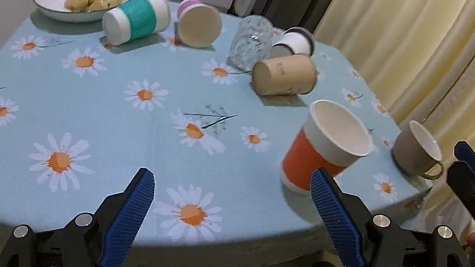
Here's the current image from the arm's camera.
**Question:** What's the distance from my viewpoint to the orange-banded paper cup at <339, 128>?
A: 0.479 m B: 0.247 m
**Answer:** B: 0.247 m

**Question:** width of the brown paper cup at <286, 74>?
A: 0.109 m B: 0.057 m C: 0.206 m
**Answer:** B: 0.057 m

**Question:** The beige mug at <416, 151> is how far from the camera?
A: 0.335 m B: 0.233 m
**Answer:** A: 0.335 m

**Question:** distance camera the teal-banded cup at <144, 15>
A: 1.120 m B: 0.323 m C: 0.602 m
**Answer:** B: 0.323 m

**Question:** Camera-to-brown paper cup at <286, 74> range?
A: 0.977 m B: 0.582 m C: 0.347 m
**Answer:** C: 0.347 m

